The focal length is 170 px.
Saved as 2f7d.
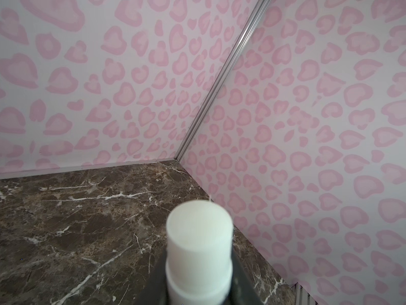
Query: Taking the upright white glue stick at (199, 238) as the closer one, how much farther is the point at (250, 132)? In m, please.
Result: 0.702 m
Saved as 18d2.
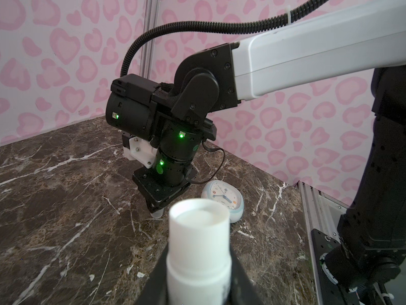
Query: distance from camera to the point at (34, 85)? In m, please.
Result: 0.397 m
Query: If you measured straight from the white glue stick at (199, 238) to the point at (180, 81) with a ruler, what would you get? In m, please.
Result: 0.158 m
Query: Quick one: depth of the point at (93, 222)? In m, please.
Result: 0.301 m
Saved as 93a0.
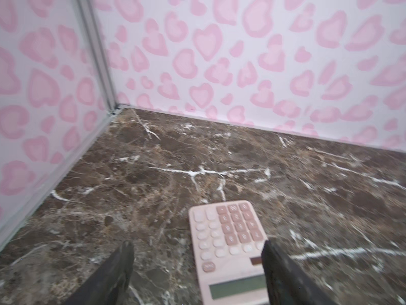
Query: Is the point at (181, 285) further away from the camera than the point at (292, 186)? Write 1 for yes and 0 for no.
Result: 0
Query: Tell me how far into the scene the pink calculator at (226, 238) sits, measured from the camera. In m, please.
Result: 0.266 m
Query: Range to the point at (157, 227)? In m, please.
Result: 0.289 m
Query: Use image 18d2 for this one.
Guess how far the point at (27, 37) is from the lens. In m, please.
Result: 0.354 m
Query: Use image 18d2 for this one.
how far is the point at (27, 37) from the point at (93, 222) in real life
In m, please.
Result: 0.396 m
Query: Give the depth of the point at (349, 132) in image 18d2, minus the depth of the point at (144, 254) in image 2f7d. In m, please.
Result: 0.122 m
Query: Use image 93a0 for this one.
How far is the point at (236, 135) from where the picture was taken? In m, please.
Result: 0.480 m
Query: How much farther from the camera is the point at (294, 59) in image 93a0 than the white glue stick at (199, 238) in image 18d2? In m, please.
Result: 0.364 m
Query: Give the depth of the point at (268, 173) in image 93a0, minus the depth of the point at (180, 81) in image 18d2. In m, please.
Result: 0.216 m
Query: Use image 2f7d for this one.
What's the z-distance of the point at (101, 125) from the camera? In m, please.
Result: 0.523 m
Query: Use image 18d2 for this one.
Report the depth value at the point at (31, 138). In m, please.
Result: 0.399 m
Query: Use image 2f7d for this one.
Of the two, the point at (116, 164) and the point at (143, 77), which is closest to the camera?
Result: The point at (143, 77)
